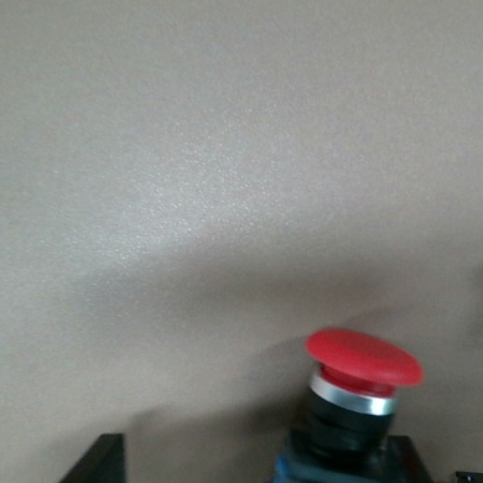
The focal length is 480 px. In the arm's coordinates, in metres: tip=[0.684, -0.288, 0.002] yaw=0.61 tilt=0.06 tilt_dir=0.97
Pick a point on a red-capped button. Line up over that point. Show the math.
Red-capped button: at (363, 364)
Going straight down, the gripper lands at: (256, 434)
Gap right in the image: about 0.033 m
Gap up in the image: about 0.033 m
Image right, in the arm's axes = (cos(yaw), sin(yaw)) = (cos(0.61), sin(0.61)) = (0.820, 0.573)
Image up, in the arm's axes = (-sin(yaw), cos(yaw)) = (-0.573, 0.820)
Move = gap right * image right + gap up * image up = 0.033 * (0.820, 0.573) + 0.033 * (-0.573, 0.820) = (0.008, 0.046) m
Goal = tip + move = (0.684, -0.288) + (0.008, 0.046) = (0.692, -0.242) m
Distance to move = sqrt(0.008^2 + 0.046^2) = 0.047 m
Lined up to begin with (within 0.02 m)? 0.047 >= 0.02, so no
